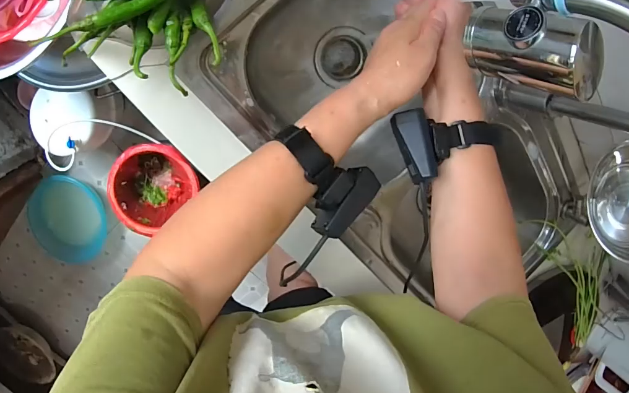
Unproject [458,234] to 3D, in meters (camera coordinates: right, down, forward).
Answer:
(0.138, 0.038, 0.345)

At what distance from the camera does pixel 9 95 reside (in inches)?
36.35

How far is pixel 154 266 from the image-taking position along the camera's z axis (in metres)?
0.264

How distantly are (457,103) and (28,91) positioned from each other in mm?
1327

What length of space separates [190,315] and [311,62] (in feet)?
1.569

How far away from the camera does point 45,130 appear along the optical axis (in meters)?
0.805

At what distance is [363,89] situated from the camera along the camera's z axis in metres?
0.326

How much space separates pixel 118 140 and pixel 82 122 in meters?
0.353

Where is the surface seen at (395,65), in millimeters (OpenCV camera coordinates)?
(73, -117, 322)

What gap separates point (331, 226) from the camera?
12.93 inches

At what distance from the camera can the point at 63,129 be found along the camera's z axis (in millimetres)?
815

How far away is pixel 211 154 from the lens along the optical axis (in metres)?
0.470

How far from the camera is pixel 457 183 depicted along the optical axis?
13.62 inches

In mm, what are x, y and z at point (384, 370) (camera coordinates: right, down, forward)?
(54, 134, 267)

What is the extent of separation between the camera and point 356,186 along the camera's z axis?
0.335 metres

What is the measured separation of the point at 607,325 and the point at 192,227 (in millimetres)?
1140
